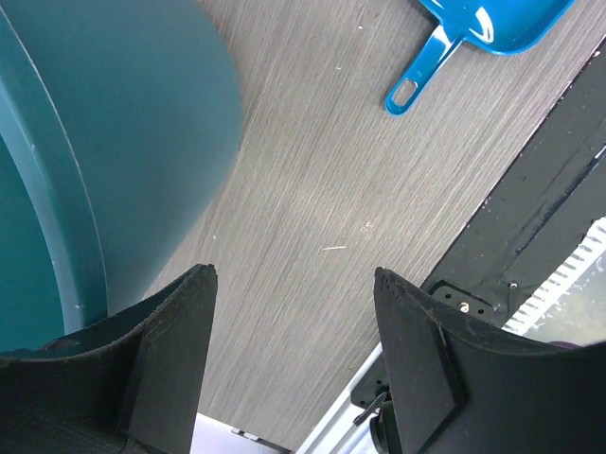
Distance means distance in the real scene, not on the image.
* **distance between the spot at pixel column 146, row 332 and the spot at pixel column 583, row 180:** 37.8 cm
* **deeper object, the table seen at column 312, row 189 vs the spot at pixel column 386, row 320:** the table seen at column 312, row 189
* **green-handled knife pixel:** not visible
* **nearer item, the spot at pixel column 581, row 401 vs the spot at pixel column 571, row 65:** the spot at pixel column 581, row 401
